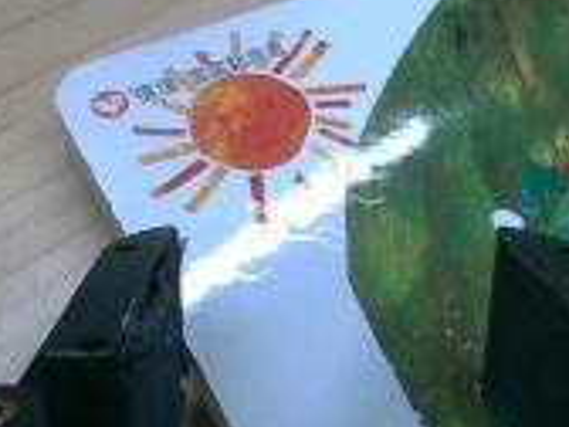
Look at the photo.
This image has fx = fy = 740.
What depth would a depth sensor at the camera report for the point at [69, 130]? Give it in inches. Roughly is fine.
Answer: Somewhere near 5 inches.
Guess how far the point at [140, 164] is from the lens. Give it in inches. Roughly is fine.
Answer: About 5 inches from the camera.
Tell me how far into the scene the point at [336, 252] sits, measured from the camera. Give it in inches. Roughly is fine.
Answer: Somewhere near 4 inches.
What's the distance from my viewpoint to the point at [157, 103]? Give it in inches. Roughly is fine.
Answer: 5 inches or so.
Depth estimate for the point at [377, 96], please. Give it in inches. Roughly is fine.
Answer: Looks like 5 inches.
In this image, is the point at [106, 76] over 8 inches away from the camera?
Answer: No.
